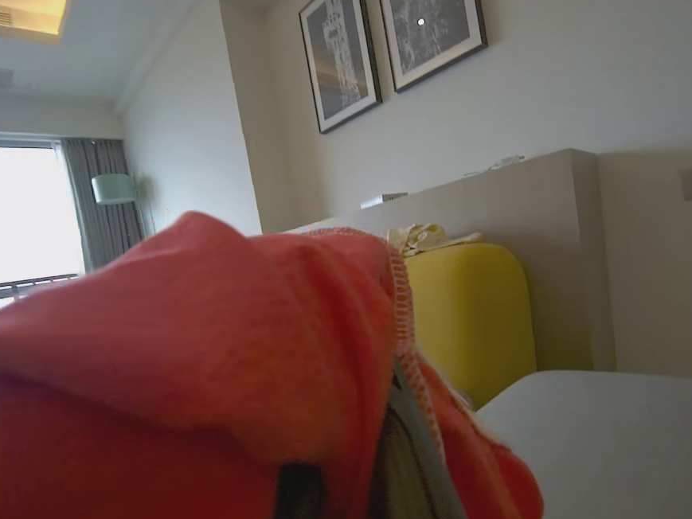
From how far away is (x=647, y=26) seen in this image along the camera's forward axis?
1.049 meters

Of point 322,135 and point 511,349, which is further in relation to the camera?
point 322,135

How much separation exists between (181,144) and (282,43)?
90.4cm

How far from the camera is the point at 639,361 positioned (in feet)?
3.706

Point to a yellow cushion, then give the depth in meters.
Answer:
[466,316], 0.911 meters

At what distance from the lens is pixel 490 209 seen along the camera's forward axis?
1111mm

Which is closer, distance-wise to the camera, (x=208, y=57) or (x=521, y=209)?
(x=521, y=209)

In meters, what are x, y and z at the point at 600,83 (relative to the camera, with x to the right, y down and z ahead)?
(0.741, -0.513, 1.143)

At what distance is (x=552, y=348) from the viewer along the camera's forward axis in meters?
1.031

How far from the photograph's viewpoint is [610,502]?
42.6 cm

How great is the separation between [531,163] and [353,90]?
1053mm

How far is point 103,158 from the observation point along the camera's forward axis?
3133mm

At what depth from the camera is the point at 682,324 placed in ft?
3.456

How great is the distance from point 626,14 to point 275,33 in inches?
66.55

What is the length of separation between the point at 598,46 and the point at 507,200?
21.58 inches

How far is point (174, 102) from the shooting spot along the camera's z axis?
2.510 m

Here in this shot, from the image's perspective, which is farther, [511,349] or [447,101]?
[447,101]

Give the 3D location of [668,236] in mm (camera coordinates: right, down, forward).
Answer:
(880, -64, 1061)
